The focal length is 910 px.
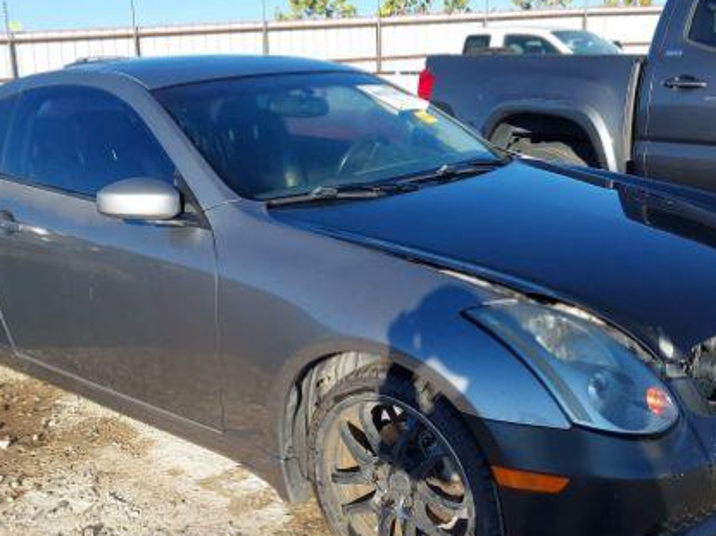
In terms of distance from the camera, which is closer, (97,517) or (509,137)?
(97,517)

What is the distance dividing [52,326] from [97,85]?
0.98 m

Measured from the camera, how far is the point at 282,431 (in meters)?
2.98

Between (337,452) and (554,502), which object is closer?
(554,502)

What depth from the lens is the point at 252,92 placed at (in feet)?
12.2

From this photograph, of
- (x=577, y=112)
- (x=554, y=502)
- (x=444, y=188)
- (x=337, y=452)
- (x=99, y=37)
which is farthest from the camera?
(x=99, y=37)

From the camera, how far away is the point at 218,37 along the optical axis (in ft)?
82.7

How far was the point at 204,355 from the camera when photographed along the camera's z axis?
314cm

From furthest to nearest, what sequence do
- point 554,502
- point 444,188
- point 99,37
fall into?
point 99,37
point 444,188
point 554,502

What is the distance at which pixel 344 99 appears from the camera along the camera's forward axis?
394 centimetres

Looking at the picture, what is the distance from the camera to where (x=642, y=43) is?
23184 mm

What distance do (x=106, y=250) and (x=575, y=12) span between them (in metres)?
22.2

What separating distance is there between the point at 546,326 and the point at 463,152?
5.31 ft

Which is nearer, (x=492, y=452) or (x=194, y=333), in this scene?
(x=492, y=452)

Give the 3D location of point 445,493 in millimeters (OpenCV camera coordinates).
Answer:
(260, 668, 2664)

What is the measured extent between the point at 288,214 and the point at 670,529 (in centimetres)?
155

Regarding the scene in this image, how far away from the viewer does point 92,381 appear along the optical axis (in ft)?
12.0

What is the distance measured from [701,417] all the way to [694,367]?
0.17 m

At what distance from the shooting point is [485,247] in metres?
2.84

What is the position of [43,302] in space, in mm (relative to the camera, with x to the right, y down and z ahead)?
(-1254, 140, 3703)

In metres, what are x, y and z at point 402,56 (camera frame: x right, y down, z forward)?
(1.18, -5.51, 23.99)

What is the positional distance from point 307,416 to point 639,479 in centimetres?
111

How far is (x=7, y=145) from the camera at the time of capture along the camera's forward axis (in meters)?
4.02
